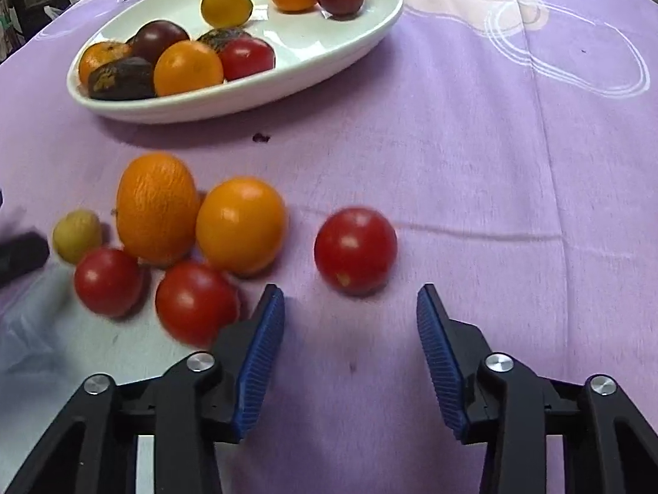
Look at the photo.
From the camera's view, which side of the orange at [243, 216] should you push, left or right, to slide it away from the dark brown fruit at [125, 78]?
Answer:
left
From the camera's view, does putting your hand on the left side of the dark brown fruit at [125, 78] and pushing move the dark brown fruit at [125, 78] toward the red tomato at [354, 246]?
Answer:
yes
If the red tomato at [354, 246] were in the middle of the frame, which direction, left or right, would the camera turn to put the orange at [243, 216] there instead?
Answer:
left
